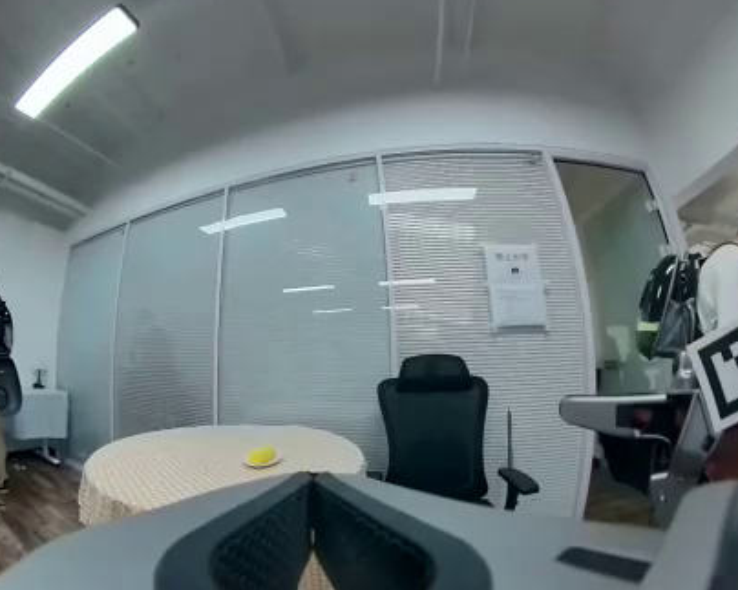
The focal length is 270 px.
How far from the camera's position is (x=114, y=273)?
1753mm

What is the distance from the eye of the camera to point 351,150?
178.7 centimetres

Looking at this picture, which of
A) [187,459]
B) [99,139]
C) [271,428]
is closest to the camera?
[187,459]

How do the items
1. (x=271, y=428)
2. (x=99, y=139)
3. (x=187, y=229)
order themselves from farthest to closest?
(x=99, y=139), (x=187, y=229), (x=271, y=428)

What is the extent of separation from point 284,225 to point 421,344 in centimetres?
108.8

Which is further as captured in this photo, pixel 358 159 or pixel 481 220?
pixel 358 159

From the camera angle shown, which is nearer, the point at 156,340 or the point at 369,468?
the point at 369,468

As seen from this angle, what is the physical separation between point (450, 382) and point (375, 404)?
15.87 inches

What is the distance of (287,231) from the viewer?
1678mm

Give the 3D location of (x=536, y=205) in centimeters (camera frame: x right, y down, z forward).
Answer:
(100.7, -54.7, 161.0)

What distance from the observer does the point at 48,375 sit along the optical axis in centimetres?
153.5

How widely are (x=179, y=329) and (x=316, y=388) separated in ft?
3.416

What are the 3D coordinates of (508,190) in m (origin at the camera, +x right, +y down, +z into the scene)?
(0.851, -0.633, 1.645)

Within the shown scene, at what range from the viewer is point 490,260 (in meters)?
1.536

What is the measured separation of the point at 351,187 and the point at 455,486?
5.650 feet

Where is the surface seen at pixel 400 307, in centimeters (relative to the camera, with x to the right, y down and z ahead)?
(17.1, 6.6, 150.4)

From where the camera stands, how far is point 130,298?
1668 millimetres

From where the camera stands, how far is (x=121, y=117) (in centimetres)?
186.2

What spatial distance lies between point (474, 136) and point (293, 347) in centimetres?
177.3

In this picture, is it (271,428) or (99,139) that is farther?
(99,139)

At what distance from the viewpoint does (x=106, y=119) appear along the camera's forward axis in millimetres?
1817

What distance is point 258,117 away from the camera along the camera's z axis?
77.27 inches

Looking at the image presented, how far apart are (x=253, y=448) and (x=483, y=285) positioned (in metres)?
1.367
